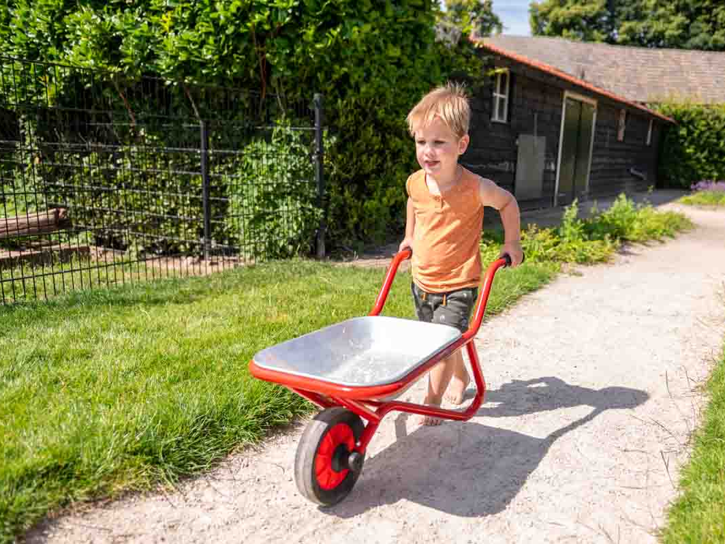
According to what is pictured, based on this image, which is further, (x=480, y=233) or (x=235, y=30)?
(x=235, y=30)

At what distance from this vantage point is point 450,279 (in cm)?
303

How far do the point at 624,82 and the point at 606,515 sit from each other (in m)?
32.7

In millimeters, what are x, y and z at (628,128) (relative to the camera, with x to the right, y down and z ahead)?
(9249, -4986, 21095)

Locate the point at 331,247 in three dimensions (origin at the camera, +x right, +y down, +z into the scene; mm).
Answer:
(-401, -312, 7810)

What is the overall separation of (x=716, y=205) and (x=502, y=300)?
13.9 m

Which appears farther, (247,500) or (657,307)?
(657,307)

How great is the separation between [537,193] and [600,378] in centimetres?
1061

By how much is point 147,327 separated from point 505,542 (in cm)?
292

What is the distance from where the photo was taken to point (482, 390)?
295 centimetres

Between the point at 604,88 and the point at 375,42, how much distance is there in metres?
26.4

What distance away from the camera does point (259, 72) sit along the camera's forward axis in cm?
696

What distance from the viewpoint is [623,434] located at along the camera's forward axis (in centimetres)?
309

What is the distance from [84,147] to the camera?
796cm

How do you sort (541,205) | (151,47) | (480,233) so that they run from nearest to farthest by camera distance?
(480,233)
(151,47)
(541,205)

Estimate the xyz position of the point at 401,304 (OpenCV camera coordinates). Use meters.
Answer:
(0.33, 0.28, 5.16)

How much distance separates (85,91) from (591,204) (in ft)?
41.5

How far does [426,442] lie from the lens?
2985 millimetres

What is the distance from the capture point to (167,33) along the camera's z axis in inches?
272

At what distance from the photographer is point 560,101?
1473 cm

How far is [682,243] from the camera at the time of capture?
9.61 m

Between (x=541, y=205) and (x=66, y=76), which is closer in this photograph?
(x=66, y=76)

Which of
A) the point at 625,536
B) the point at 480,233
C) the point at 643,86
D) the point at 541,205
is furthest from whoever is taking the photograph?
the point at 643,86
